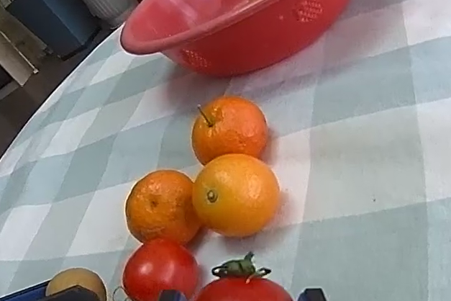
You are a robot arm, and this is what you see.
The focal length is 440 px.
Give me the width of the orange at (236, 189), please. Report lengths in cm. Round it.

The orange at (236, 189): about 3 centimetres.

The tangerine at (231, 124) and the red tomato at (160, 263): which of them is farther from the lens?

The tangerine is farther.

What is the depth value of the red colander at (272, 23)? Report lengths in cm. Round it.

23 centimetres.

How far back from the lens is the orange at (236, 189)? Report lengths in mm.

The depth is 174 millimetres.

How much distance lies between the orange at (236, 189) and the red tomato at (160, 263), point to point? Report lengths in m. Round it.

My estimate is 0.04 metres.

